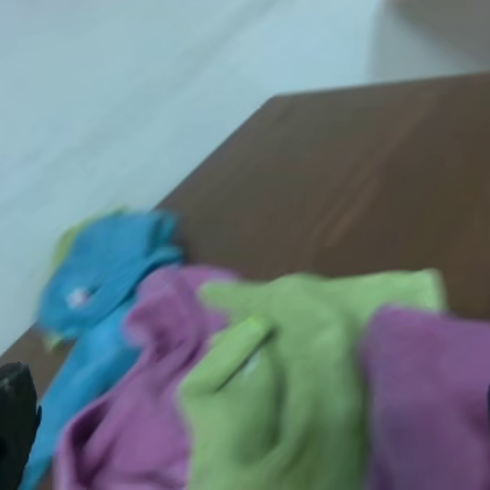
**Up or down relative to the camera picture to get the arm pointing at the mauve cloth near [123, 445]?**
Down

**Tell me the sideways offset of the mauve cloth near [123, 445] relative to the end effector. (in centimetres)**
Left by 9.1 centimeters

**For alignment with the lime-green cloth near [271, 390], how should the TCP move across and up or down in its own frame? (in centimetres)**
Right by 0.9 centimeters, down by 14.7 centimeters

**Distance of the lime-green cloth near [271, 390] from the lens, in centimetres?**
29.7 centimeters

